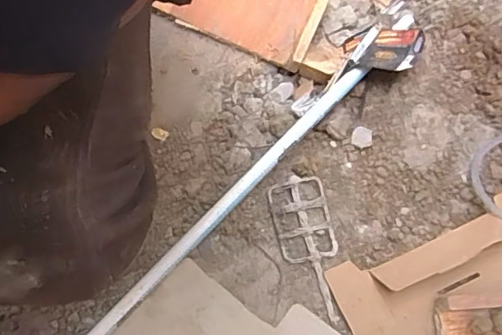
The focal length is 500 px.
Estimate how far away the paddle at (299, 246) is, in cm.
67.9
